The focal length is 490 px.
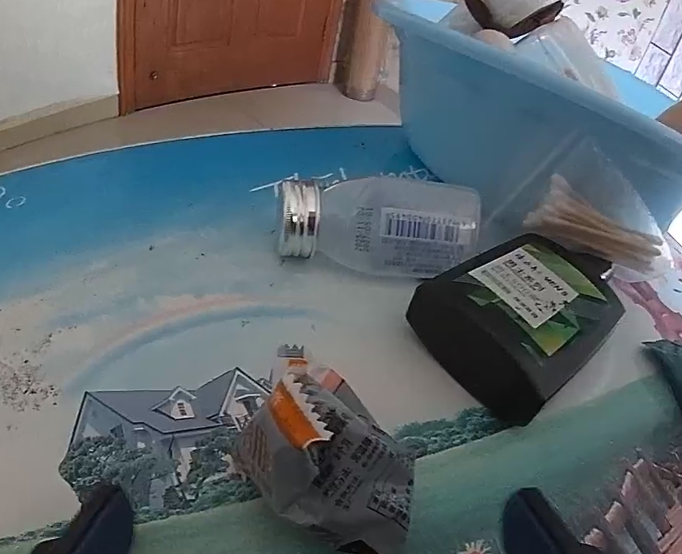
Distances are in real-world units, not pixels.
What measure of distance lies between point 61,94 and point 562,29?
60.65 inches

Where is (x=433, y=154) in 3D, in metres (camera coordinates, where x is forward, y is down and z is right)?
(0.267, -0.070, 0.052)

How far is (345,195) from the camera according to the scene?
0.187 meters

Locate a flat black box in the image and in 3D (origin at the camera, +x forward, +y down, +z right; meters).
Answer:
[515,322], at (0.160, 0.014, 0.059)

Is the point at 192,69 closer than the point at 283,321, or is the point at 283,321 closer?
the point at 283,321

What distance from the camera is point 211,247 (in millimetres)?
201

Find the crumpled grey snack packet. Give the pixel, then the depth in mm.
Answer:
(324, 460), 102 mm

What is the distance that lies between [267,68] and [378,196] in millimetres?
1777

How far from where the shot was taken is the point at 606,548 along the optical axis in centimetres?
12.3

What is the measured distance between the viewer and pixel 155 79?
1.495 metres

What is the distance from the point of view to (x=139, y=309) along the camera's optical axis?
0.167m

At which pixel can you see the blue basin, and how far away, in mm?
[505,92], 197 mm

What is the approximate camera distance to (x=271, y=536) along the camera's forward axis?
4.47 inches

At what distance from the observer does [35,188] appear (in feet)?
0.721

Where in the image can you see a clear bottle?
[380, 223]

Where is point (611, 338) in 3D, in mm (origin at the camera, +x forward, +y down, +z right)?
(206, 25, 128)

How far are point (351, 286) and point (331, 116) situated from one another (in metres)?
1.613

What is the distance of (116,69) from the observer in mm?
1377

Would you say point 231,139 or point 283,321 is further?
point 231,139

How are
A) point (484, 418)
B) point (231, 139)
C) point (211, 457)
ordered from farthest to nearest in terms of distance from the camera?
point (231, 139), point (484, 418), point (211, 457)

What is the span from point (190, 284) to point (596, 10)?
1.484 m
